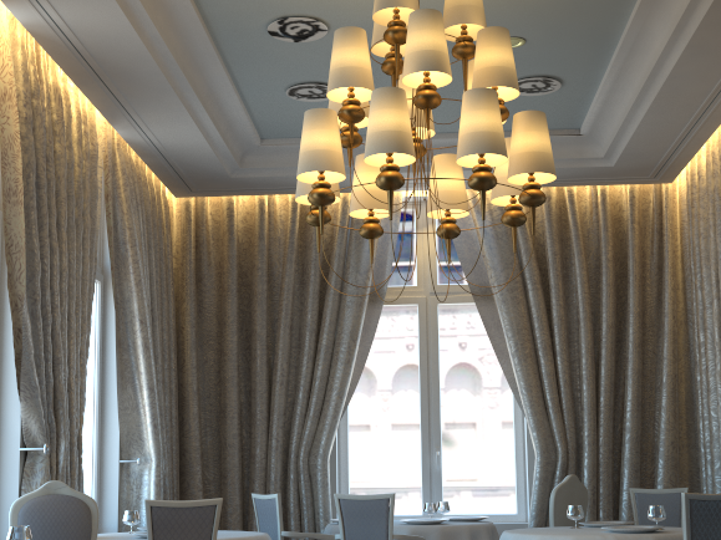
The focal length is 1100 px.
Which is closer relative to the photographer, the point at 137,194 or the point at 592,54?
the point at 592,54

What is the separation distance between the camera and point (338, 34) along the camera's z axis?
5.91 meters

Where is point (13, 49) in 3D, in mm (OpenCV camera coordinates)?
(-2268, -1440, 7269)

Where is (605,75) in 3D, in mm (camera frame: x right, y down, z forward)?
(1903, -1509, 8649)

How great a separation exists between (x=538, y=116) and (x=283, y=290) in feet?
17.9

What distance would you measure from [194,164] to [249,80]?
158 centimetres

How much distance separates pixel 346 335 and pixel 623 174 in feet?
10.1

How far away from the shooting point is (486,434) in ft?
56.9

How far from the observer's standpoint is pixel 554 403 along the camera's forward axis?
10489mm

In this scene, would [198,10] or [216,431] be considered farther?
[216,431]

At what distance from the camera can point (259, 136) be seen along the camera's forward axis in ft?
33.2

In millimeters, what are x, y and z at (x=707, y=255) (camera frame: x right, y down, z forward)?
(3152, -128, 10047)

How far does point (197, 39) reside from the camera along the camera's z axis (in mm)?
7777

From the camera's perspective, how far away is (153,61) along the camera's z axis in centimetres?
761

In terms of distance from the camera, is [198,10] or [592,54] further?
[592,54]

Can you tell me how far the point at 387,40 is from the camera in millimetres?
5960

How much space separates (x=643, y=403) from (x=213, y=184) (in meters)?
4.70

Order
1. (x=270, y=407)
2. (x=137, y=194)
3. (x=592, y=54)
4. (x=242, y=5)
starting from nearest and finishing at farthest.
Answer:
(x=242, y=5)
(x=592, y=54)
(x=137, y=194)
(x=270, y=407)

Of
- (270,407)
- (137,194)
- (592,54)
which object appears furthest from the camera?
(270,407)

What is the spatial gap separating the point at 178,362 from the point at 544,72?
15.1ft

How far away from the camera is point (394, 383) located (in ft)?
57.7

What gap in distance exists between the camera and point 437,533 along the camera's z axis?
8.87 metres

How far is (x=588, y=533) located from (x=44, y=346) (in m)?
3.84
